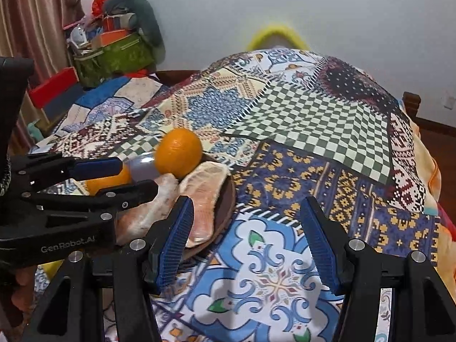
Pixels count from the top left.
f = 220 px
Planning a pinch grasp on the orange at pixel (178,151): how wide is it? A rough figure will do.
The estimated width of the orange at pixel (178,151) is 63 mm.
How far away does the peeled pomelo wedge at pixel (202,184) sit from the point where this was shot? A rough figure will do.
The peeled pomelo wedge at pixel (202,184) lies at roughly 237 mm from the camera.
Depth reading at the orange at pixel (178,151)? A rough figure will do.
The z-distance from the camera to the orange at pixel (178,151) is 249 mm.
